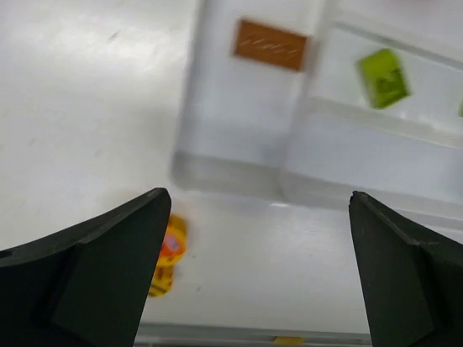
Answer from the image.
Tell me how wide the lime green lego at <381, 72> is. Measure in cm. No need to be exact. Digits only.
3

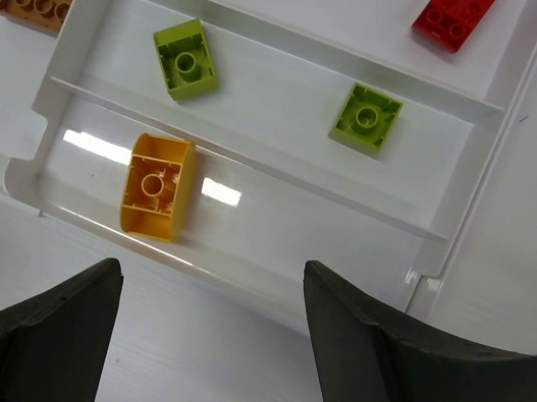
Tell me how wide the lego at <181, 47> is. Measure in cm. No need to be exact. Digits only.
3

